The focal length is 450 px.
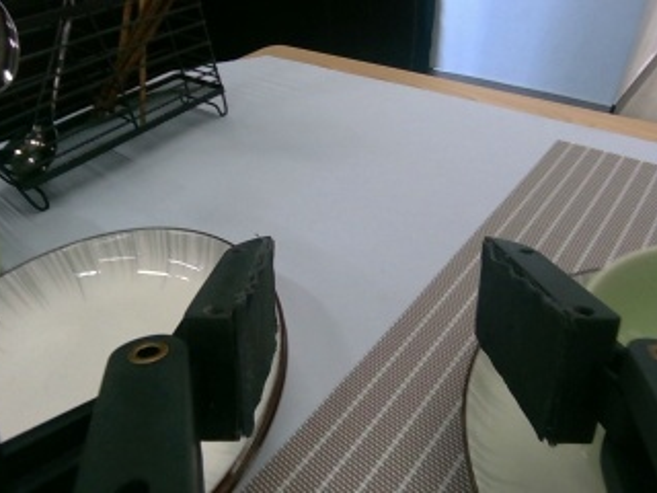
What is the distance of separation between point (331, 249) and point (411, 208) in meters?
0.068

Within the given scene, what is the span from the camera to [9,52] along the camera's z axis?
21.7cm

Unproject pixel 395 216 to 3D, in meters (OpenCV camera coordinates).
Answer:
(0.047, -0.021, 0.311)

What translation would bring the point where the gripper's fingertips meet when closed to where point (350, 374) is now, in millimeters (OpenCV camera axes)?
(0, 57, 108)

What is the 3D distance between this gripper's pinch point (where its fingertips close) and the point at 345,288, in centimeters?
15.4

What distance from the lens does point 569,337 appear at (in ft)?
0.215

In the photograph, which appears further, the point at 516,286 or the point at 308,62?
the point at 308,62

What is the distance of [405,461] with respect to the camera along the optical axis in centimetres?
18.6

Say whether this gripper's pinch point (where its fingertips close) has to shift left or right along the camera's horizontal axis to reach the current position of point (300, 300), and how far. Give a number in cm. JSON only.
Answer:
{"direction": "left", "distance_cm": 2.7}

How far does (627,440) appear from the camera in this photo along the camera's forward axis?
6.1 centimetres

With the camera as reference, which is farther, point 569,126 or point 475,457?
point 569,126

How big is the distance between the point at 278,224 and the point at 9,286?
0.524 feet

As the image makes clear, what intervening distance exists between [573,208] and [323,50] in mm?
1511

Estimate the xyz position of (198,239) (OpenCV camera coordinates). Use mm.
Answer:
(-73, -4, 252)

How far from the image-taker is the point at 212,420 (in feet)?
0.246

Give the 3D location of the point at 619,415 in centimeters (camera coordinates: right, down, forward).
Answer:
(4.2, 2.5, 6.3)

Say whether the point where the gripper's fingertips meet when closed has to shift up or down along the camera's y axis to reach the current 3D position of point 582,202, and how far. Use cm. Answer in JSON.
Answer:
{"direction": "up", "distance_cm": 3.7}

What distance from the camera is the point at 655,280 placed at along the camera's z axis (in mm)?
165

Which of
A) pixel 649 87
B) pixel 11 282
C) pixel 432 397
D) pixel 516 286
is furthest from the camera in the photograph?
pixel 649 87

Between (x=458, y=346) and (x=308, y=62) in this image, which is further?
(x=308, y=62)

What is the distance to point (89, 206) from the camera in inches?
14.07

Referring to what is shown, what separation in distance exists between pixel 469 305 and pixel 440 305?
16 millimetres

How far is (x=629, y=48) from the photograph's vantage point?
1426mm

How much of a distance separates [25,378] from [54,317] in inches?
1.41

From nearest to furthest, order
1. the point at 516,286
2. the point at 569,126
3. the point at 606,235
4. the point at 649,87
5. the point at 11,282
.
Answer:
the point at 516,286 < the point at 11,282 < the point at 606,235 < the point at 569,126 < the point at 649,87

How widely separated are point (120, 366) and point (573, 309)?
0.068 m

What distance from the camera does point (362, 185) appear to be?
1.124 ft
